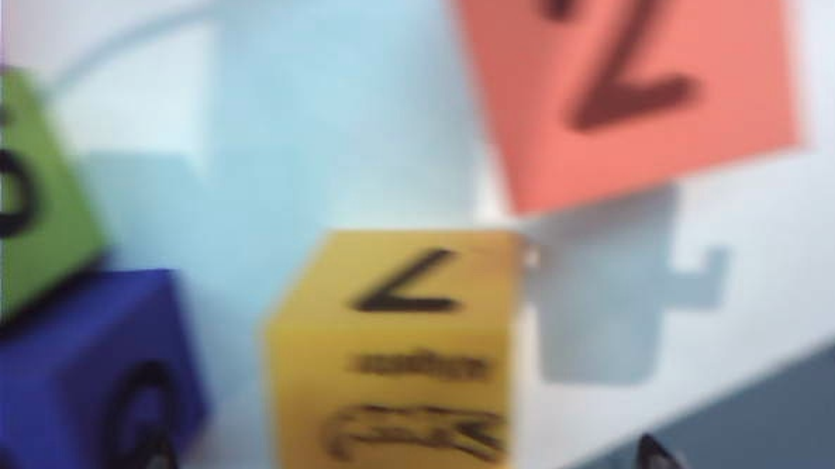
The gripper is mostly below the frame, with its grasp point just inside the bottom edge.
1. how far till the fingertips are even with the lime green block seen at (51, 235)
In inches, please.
About 2.8 inches
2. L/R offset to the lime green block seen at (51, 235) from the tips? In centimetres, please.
9.5 centimetres left
